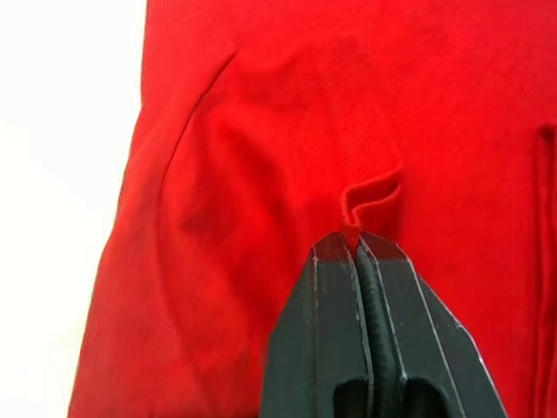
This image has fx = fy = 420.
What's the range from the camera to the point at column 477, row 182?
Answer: 11.8 centimeters
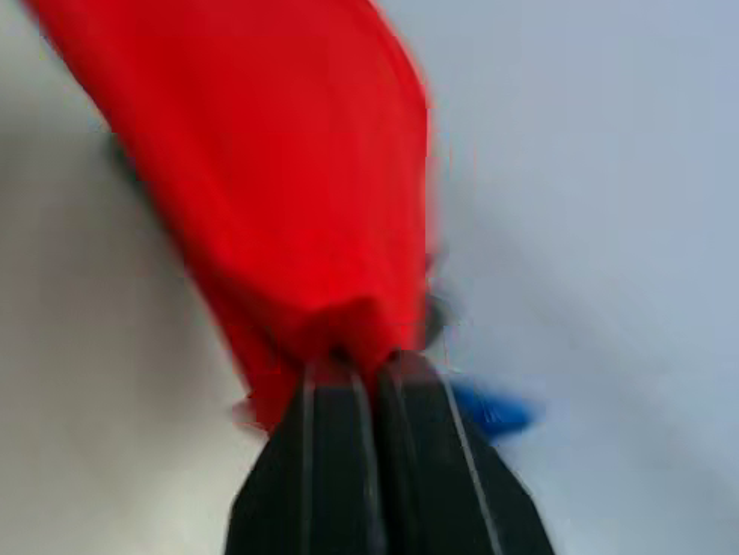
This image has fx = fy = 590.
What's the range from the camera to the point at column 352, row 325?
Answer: 9.4 centimeters
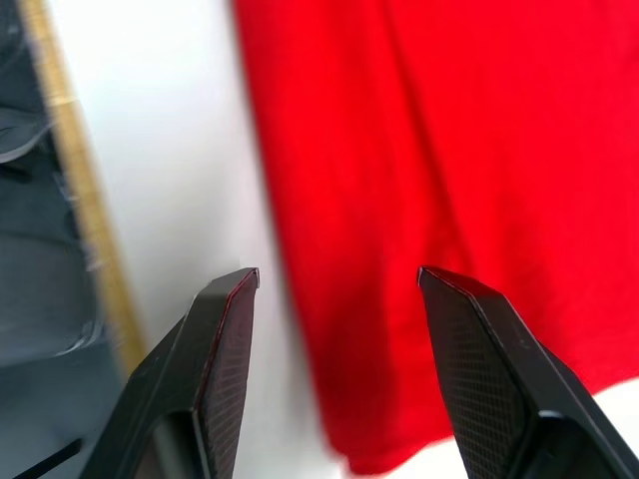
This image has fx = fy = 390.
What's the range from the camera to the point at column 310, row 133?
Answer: 11.9 centimeters
